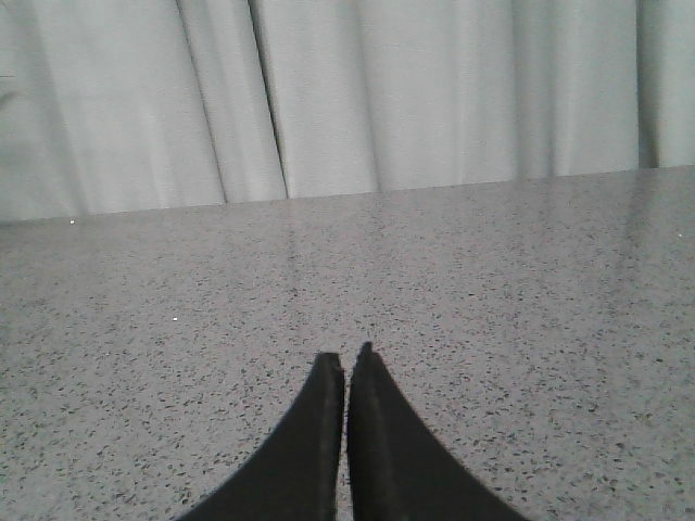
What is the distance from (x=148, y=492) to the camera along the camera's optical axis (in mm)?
224

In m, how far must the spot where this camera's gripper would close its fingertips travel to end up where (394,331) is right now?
0.212

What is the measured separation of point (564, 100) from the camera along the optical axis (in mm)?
578

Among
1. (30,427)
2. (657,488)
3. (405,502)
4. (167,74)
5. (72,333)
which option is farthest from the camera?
(167,74)

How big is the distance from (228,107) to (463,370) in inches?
16.49

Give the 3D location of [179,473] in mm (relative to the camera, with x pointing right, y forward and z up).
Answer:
(-72, 232, -101)

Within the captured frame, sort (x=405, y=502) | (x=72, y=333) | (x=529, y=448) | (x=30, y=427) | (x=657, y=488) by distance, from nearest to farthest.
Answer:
(x=405, y=502), (x=657, y=488), (x=529, y=448), (x=30, y=427), (x=72, y=333)

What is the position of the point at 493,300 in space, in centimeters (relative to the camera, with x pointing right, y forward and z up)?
(9.5, 35.2, -4.0)

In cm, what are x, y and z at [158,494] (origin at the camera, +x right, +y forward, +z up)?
(-7.8, 22.3, -10.5)

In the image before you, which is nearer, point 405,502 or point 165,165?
point 405,502

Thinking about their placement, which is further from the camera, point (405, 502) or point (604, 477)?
point (604, 477)

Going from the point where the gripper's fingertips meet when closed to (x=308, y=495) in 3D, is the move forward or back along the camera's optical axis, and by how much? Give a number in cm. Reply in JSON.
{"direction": "back", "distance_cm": 5.1}

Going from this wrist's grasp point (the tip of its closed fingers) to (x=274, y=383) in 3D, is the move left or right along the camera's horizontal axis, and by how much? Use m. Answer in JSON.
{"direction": "left", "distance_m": 0.039}

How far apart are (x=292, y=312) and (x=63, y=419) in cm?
14.4

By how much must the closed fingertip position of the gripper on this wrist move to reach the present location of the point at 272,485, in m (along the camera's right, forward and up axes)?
(-0.009, -0.049, 0.002)

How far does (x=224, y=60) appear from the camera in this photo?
571mm

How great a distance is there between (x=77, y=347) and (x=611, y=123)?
554 mm

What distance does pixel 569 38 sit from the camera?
0.553 metres

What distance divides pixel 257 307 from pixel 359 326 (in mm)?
80

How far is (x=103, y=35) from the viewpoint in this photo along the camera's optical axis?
1.859ft

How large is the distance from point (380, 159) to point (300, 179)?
9.8 cm

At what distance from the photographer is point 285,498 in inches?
2.54

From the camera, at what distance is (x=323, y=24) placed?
1.811 feet

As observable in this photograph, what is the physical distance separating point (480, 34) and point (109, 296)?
0.424m

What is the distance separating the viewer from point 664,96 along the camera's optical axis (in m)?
0.588

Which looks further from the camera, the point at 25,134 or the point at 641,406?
the point at 25,134

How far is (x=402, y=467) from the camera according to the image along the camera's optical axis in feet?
0.238
